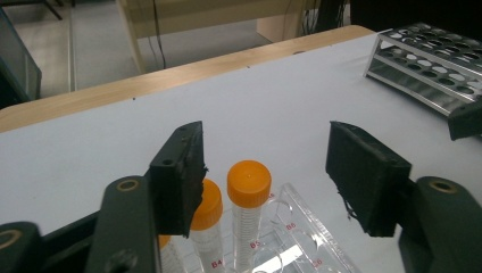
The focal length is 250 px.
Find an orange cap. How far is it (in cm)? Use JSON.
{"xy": [248, 174], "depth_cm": 11.6}
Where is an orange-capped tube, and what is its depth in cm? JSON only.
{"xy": [206, 238], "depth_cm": 11.7}
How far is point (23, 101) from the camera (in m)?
1.173
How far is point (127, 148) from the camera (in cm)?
29.6
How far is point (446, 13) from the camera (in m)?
0.928
